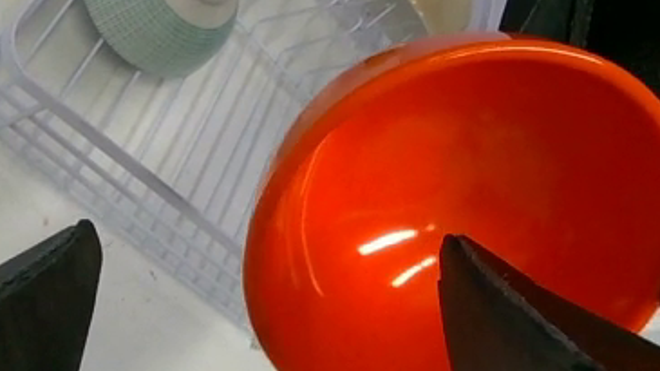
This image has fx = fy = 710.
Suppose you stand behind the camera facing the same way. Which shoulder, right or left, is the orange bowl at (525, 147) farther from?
left
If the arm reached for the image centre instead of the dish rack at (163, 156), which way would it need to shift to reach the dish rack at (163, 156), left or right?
left
